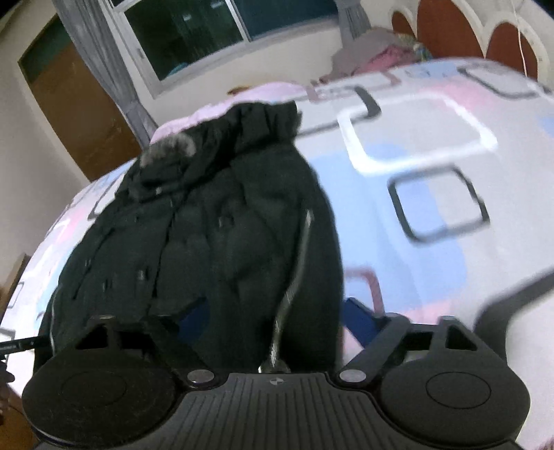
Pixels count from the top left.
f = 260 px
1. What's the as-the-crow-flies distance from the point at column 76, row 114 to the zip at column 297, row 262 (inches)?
100.3 in
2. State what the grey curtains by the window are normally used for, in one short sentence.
They are used to block light and give privacy.
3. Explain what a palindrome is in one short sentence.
A palindrome is a word or phrase that reads the same forwards and backwards.
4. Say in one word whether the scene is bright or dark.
Bright
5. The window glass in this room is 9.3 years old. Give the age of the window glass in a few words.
9.3 years old
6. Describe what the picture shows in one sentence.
A black jacket is spread out on a bed with pastel patterned bedding, with a window and curtains behind it and a black gripper in the foreground.
